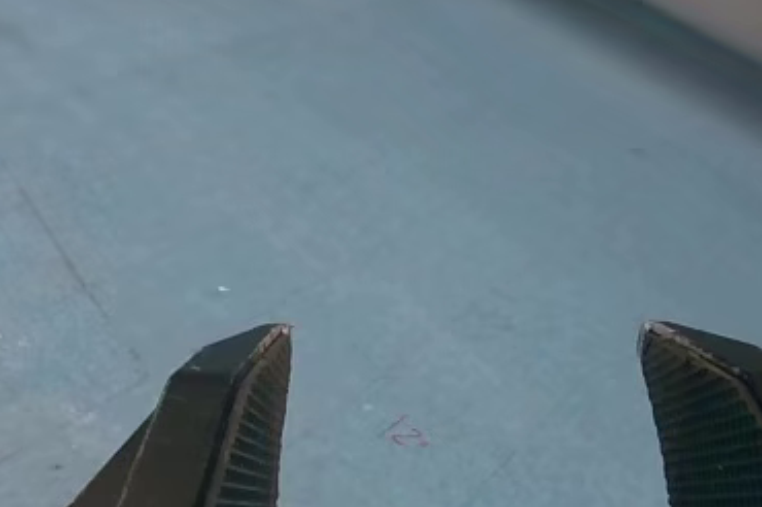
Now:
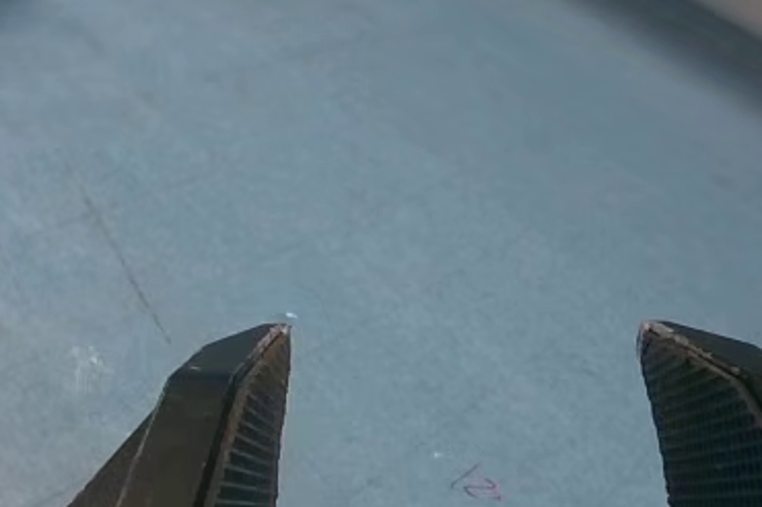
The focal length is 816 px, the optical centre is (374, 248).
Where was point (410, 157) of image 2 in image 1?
[337, 138]
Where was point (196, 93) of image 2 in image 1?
[126, 86]
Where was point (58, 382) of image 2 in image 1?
[0, 359]
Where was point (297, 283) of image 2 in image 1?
[229, 259]
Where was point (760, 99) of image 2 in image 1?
[673, 73]
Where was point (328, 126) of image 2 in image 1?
[256, 112]
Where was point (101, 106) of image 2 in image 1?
[32, 100]
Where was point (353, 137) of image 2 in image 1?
[280, 121]
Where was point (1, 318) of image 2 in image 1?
out of view
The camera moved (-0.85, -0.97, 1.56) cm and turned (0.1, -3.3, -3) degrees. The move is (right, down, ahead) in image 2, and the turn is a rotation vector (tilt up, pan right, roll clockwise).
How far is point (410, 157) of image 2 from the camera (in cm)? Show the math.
In image 1: (337, 138)
Lens distortion: small
Corrected for the turn = (337, 138) rotated by (-0.1, 3.3, 3) degrees = (390, 139)
Disparity in x = 390 - 410 = -20 px
Pixels from centre = 390 - 374 = 16 px
Depth = (focal length · move right - pixels from centre · move ahead) / disparity = (816 · (-0.85) - 16 · 1.56) / (-20) = (-693.6 - 24.96) / (-20) = -718.56 / (-20) = 35.9 cm
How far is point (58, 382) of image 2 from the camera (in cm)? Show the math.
In image 1: (0, 359)
Lens distortion: small
Corrected for the turn = (0, 359) rotated by (-0.1, 3.3, 3) degrees = (50, 340)
Disparity in y = 340 - 382 = -42 px
Pixels from centre = 340 - 248 = 92 px
Depth = (focal length · move down - pixels from centre · move ahead) / disparity = (816 · (-0.97) - 92 · 1.56) / (-42) = (-791.52 - 143.52) / (-42) = -935.04 / (-42) = 22.3 cm
